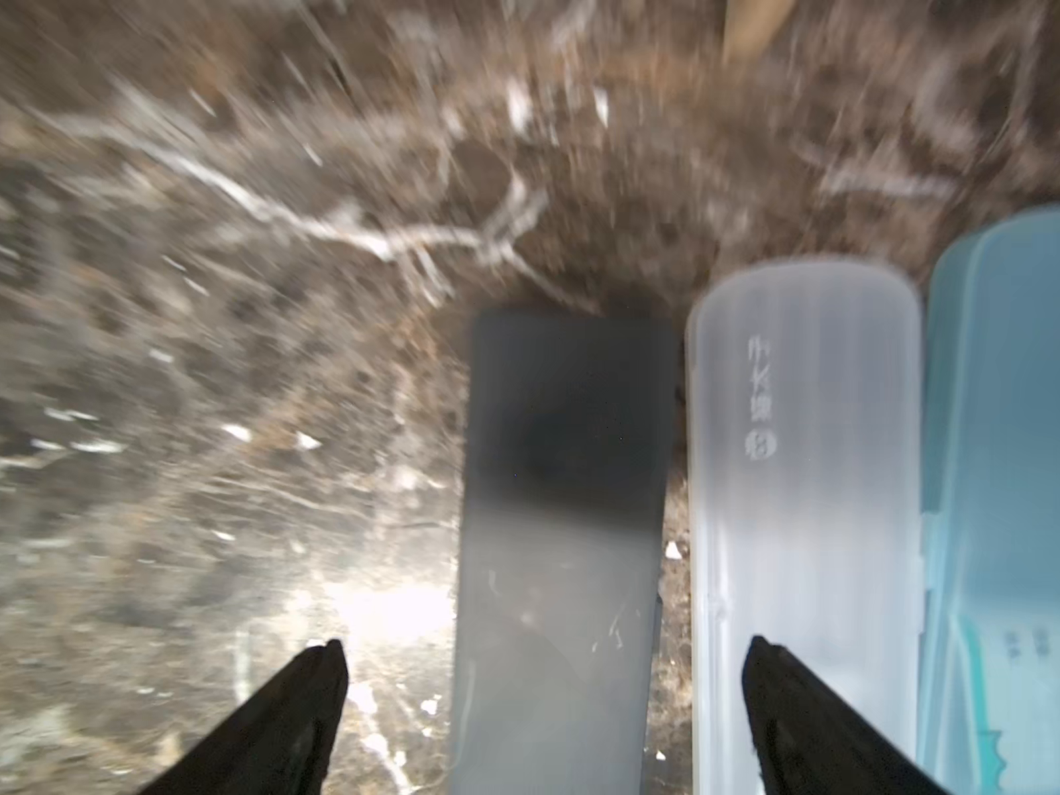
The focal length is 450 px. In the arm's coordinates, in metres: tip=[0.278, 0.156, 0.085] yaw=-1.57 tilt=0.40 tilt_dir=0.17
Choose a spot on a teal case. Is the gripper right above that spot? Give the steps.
Teal case: pixel (1055, 293)
Going straight down, the gripper lands at: (552, 554)
Error right in the image: about 0.170 m
Error up in the image: about 0.085 m
Image right, in the arm's axes = (cos(yaw), sin(yaw)) = (cos(-1.57), sin(-1.57)) = (0.001, -1.000)
Image up, in the arm's axes = (-sin(yaw), cos(yaw)) = (1.000, 0.001)
Move = error right * image right + error up * image up = 0.170 * (0.001, -1.000) + 0.085 * (1.000, 0.001) = (0.085, -0.170) m
Target = tip + move = (0.278, 0.156) + (0.085, -0.170) = (0.363, -0.014) m
Length of the move = sqrt(0.085^2 + (-0.170)^2) = 0.190 m
Lined up (within 0.02 m)? 0.190 >= 0.02, so no
